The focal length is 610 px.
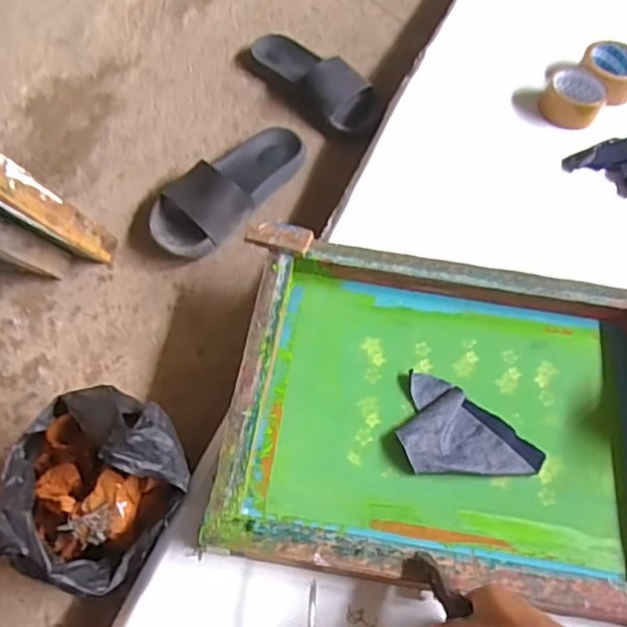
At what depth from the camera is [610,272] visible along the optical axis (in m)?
0.809

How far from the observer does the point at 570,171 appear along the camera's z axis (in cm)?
82.7

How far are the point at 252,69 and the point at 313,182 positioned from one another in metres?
0.264

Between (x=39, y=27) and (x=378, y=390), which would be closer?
(x=378, y=390)

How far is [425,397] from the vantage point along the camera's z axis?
26.07 inches

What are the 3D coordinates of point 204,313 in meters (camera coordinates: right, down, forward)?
(-0.142, -0.001, 0.794)

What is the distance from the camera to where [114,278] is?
815 millimetres

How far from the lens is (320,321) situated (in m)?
0.710

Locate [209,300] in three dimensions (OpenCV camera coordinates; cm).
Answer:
(-13.7, -1.8, 80.2)

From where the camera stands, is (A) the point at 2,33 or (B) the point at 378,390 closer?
(B) the point at 378,390

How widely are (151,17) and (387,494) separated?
91.1 centimetres

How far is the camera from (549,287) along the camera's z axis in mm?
705

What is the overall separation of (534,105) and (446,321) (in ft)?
1.233

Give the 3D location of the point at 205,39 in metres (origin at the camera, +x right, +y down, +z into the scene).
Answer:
(-0.185, -0.469, 1.044)

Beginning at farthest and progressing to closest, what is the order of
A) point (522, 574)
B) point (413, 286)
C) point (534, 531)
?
1. point (413, 286)
2. point (534, 531)
3. point (522, 574)

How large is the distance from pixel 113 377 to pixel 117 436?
0.234m

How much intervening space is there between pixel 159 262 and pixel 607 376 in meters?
0.572

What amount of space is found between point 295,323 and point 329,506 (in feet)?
0.687

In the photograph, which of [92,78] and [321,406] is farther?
[92,78]

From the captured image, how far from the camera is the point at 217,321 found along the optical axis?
2.583ft

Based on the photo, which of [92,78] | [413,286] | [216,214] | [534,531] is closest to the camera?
[534,531]

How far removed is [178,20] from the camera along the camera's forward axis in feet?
3.502

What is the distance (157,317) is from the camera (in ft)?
2.593
